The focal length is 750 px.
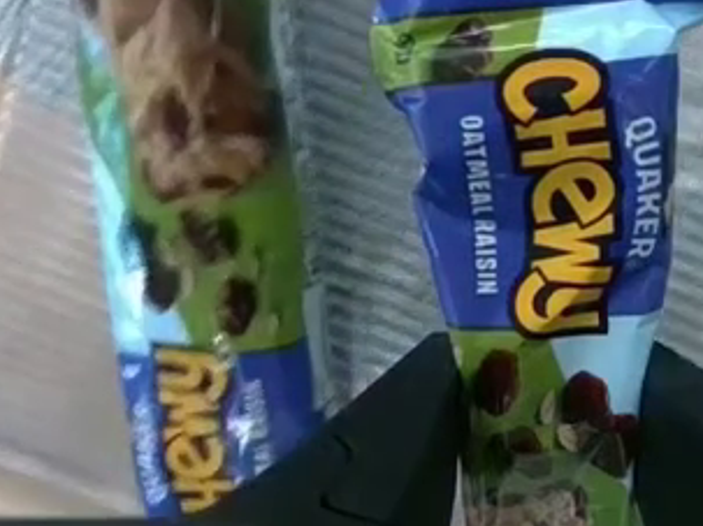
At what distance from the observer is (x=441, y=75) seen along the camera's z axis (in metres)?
0.080

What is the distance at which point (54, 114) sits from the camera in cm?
13.6

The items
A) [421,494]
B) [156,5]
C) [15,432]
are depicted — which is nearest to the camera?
[421,494]

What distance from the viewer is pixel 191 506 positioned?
0.121 metres

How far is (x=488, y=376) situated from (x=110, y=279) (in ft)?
0.206

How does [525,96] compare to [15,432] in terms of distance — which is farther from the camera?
[15,432]

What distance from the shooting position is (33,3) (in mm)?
133

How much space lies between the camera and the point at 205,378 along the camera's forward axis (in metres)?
0.116

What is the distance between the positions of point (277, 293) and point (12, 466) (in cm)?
6.9

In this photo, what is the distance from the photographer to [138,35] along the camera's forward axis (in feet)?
0.362

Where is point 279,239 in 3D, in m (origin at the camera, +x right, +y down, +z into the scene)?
(-0.010, -0.003, 0.113)

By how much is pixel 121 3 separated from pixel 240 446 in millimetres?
66

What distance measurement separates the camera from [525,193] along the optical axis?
81 mm

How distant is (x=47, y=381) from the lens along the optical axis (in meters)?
0.144

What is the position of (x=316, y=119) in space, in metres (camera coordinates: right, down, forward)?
(-0.005, -0.024, 0.127)

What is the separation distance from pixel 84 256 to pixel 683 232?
102 mm

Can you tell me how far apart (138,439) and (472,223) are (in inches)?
2.68

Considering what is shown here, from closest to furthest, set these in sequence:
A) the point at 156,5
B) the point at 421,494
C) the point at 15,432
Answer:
the point at 421,494, the point at 156,5, the point at 15,432

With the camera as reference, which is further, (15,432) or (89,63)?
(15,432)

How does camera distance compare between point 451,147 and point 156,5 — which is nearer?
point 451,147

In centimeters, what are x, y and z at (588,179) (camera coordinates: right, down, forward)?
(2.6, -0.9, 8.0)

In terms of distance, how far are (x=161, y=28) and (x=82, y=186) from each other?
38 millimetres

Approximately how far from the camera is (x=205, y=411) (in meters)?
0.117
